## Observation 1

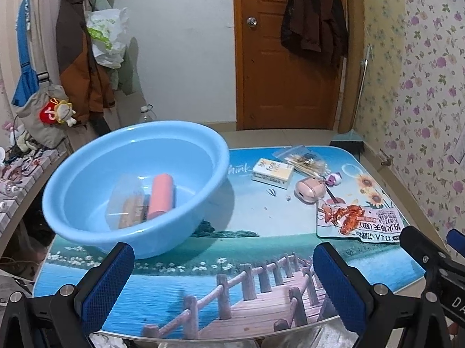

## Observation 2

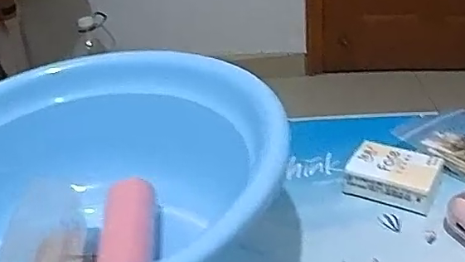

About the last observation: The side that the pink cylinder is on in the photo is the left.
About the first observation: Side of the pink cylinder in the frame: left.
